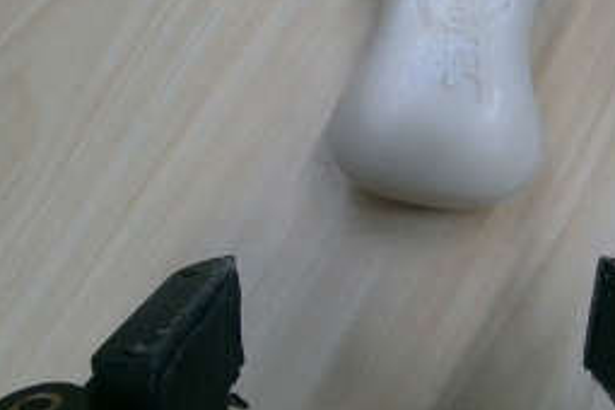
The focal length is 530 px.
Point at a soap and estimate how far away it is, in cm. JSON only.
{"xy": [444, 88], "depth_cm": 11.9}
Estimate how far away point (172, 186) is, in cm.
15.5
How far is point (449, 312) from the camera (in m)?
0.14
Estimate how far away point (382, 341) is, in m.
0.14
